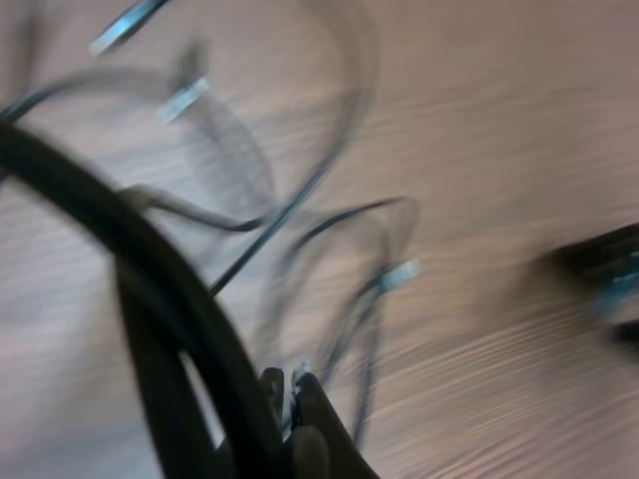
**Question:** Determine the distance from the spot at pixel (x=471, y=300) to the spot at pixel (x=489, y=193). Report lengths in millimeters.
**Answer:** about 84 mm

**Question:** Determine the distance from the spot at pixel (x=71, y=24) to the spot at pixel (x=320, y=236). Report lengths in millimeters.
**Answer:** about 200 mm

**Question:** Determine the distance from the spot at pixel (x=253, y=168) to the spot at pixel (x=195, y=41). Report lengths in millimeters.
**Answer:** about 89 mm

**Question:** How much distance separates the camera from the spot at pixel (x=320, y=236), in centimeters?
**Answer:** about 29.4 cm

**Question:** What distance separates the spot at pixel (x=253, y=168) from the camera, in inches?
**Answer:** about 11.1 in

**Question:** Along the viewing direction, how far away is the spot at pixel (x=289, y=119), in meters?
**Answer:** about 0.291 m

